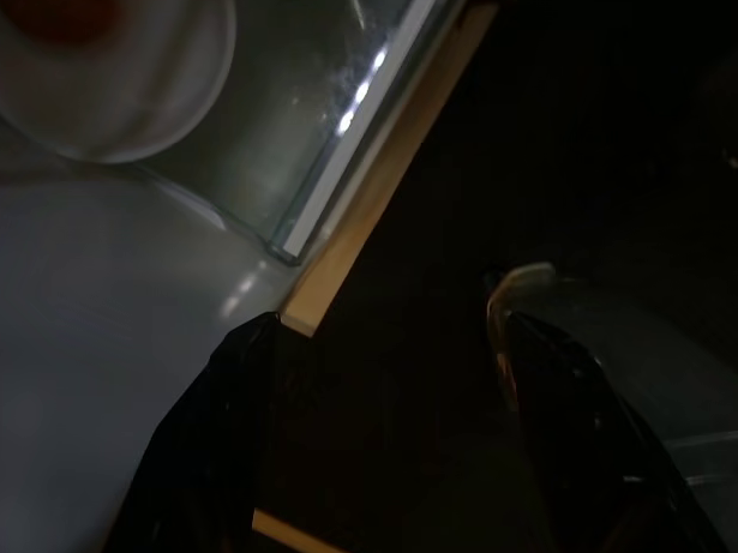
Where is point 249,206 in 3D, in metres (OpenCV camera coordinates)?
(-0.074, -0.043, 0.300)

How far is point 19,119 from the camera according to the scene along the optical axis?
0.226 meters

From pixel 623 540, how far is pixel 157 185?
27.3 centimetres

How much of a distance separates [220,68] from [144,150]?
5.9 cm

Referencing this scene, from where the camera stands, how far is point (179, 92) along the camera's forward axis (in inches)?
10.02

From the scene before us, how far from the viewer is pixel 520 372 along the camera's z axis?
0.330 feet

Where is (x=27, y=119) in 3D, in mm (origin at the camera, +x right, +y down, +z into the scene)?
(-161, -74, 228)

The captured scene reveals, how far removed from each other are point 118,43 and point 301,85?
3.85 inches

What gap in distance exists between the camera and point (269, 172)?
297 mm

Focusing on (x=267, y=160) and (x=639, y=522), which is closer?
(x=639, y=522)

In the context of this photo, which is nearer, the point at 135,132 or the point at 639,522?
the point at 639,522

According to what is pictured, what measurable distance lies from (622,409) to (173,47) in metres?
0.262

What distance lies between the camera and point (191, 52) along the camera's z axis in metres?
0.251

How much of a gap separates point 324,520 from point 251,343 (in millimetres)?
883

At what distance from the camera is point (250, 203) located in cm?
30.0

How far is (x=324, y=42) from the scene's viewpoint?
285mm

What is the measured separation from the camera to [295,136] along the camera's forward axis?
0.294 metres

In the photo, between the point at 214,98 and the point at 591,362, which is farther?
the point at 214,98

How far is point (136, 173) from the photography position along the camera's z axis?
26.9 centimetres

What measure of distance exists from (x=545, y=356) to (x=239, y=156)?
24.8 cm

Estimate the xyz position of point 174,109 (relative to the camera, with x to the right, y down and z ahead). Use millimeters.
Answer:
(-102, -88, 256)
